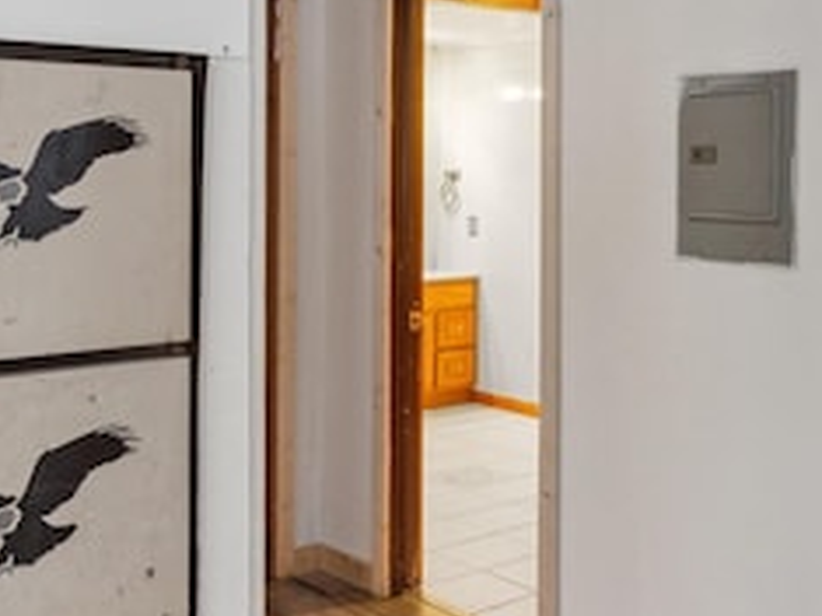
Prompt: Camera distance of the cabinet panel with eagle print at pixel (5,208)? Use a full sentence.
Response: The depth of the cabinet panel with eagle print at pixel (5,208) is 220.1 cm.

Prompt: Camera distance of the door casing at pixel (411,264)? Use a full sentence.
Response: The depth of the door casing at pixel (411,264) is 469.4 cm.

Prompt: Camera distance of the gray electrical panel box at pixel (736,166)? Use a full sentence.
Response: The depth of the gray electrical panel box at pixel (736,166) is 351.2 cm.

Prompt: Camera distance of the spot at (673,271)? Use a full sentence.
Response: The depth of the spot at (673,271) is 370.6 cm.

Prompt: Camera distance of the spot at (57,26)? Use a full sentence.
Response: The depth of the spot at (57,26) is 227.6 cm.

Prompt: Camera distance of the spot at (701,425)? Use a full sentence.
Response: The depth of the spot at (701,425) is 363.8 cm.

